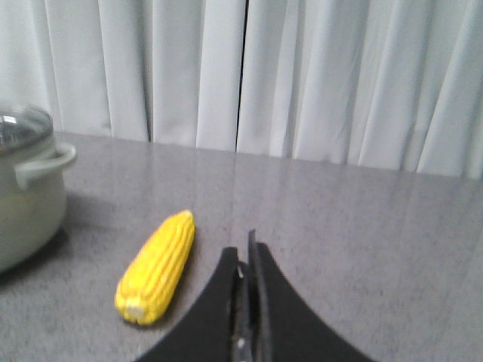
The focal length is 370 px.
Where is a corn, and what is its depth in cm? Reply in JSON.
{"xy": [146, 286], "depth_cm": 34.0}
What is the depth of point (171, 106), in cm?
80.7
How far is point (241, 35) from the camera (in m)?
0.730
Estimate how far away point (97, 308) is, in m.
0.367
